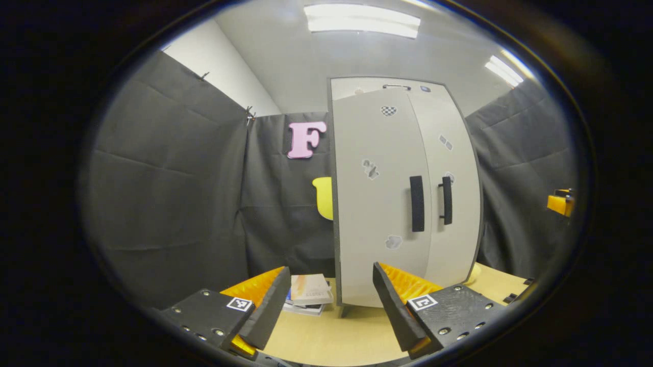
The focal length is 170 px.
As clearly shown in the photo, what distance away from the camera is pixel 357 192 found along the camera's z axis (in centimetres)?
47.1

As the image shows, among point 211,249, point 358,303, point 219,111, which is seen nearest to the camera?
point 358,303

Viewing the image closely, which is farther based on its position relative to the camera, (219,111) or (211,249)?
(219,111)

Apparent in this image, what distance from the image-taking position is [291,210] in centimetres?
111.4

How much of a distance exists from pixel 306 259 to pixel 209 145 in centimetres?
110.0

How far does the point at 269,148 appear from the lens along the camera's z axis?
4.009 feet

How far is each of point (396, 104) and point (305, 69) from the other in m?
2.448

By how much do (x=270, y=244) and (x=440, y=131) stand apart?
1207mm

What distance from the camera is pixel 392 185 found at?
16.39 inches

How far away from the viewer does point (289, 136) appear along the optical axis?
1.257m

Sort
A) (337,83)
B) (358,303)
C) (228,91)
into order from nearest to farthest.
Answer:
(358,303) < (337,83) < (228,91)

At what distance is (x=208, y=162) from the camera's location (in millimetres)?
823

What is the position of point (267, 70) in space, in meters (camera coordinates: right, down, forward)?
(-0.971, -2.143, 1.897)

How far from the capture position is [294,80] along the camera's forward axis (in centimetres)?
220.8

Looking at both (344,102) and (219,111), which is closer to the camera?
(344,102)

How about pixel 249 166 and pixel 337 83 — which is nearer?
pixel 337 83

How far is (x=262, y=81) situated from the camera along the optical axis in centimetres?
216.2

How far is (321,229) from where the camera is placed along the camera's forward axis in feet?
3.560

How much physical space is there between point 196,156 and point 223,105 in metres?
0.563

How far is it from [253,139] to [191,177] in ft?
2.213

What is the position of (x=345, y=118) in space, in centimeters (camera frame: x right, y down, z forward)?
(6.5, -26.5, 51.5)

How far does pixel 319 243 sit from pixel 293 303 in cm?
56.3

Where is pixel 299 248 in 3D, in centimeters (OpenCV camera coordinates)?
(-18.5, 49.5, 104.4)
